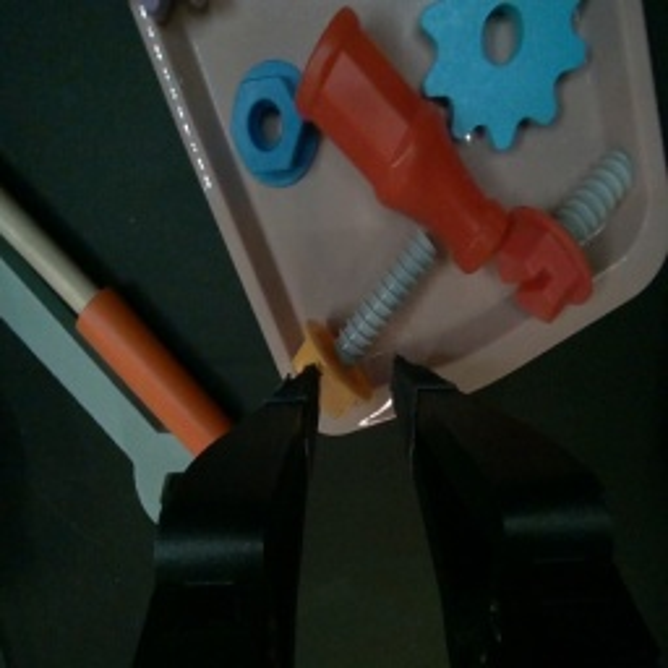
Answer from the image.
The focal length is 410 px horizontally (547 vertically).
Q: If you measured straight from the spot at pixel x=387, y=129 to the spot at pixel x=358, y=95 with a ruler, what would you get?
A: 1cm
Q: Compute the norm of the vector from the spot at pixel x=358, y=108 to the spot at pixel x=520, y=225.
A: 5cm
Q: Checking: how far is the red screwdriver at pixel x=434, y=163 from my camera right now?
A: 12cm
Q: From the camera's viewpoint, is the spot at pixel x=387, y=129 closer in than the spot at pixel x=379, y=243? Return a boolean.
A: true
